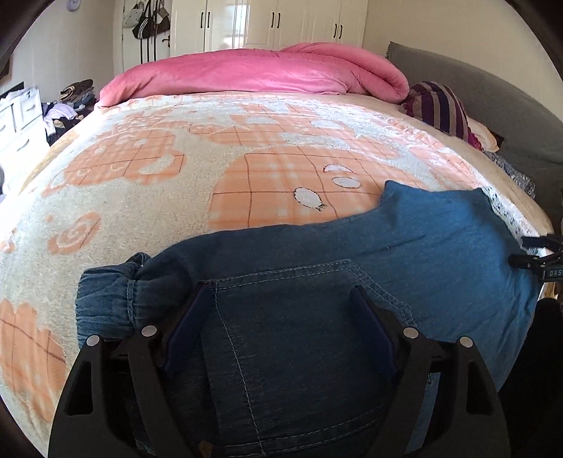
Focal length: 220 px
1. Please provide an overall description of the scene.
The photo shows a bedroom with a bed covered in a pale sheet with an orange checked pattern. A dark blue garment or cloth lies across the near side of the bed, a pink bedcover is bunched along the far side, and pillows rest near a grey headboard on the right. White cupboards stand in the background, and white drawers are visible on the left.
2. Given pixel 305,206 and pixel 303,400, return the one closer to the camera.
Pixel 303,400.
3. Is pixel 106,206 located more distant from the camera compared to the striped pillow near 440,106?
No.
4. Work out whether the rolled pink duvet near 253,73 or pixel 343,307 is the more distant one.
The rolled pink duvet near 253,73.
5. From the camera, how far is the point near 147,197? No need to be exact.
~18 cm.
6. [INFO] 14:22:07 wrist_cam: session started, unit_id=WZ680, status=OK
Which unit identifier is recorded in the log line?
The recorded unit identifier is WZ680.
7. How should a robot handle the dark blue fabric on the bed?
It should grasp a fold of the fabric gently and lift it slowly so that it does not snag or drag the sheet.
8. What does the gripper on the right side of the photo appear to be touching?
The dark blue fabric.
